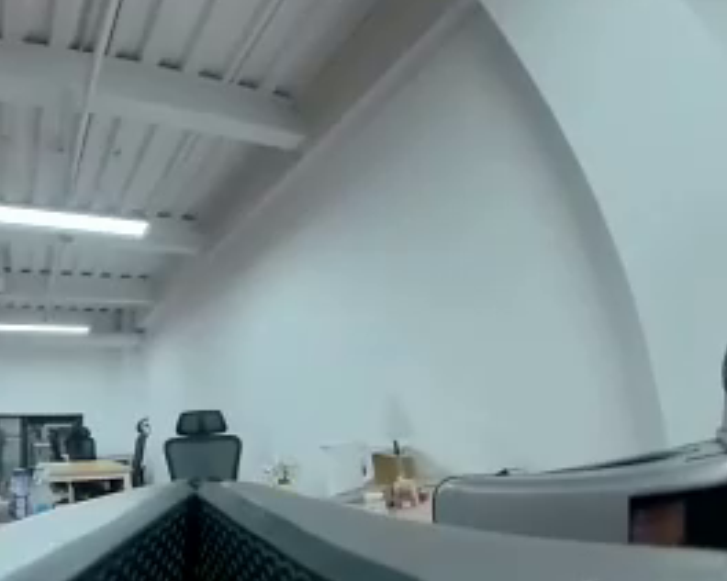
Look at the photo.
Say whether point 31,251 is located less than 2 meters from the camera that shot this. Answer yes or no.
No
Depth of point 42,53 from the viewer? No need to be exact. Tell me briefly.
Roughly 1.5 meters.
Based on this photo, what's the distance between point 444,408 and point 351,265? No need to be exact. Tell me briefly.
About 0.9 meters, straight-line.
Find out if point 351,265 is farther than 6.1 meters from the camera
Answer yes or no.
No
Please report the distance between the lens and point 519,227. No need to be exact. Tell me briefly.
Around 1.8 meters.
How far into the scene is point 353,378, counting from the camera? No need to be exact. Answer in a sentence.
It's about 2.4 meters away.
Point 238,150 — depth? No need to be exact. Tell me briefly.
Roughly 3.0 meters.
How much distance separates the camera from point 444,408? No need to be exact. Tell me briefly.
Depth: 2.0 meters.
